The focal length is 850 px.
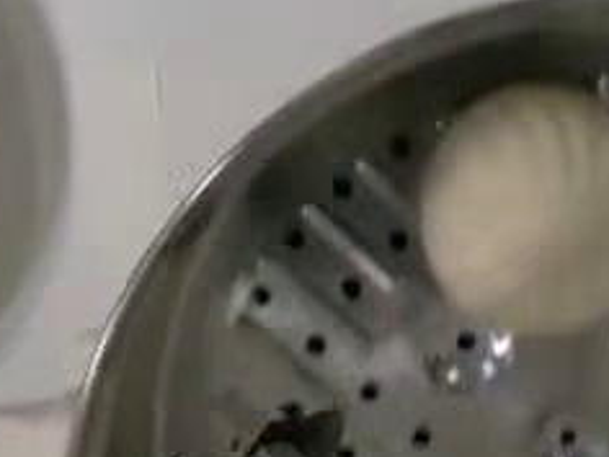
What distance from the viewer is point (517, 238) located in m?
0.233

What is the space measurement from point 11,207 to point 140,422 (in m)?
0.202

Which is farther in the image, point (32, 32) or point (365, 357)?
point (32, 32)

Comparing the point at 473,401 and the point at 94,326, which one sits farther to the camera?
the point at 94,326

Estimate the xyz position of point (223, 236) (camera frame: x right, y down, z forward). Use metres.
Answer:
(-0.024, 0.002, 0.278)

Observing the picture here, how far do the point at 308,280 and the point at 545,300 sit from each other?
84 mm

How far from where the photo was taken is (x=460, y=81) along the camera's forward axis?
0.867 ft

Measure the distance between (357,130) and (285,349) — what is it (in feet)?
0.260

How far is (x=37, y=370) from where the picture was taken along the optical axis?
0.460 meters

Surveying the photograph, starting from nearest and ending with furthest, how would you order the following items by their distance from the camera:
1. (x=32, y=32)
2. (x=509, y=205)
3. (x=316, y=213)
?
(x=509, y=205) < (x=316, y=213) < (x=32, y=32)

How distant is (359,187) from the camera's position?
0.915 ft

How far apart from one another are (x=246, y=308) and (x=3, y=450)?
83 mm

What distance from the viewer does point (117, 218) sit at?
0.439 meters

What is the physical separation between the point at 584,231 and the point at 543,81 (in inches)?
2.23

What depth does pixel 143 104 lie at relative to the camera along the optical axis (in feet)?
1.401

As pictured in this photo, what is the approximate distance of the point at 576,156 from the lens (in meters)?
0.231

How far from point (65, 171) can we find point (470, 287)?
0.840 feet

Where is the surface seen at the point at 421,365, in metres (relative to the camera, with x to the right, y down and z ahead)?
(0.041, 0.047, 0.290)

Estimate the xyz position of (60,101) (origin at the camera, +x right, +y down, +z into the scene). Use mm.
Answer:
(-112, -60, 431)

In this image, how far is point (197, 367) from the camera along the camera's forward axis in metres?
0.293

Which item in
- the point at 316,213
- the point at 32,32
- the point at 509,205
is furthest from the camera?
the point at 32,32

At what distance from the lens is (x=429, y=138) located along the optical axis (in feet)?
0.896

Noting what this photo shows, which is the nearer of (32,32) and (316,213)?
(316,213)
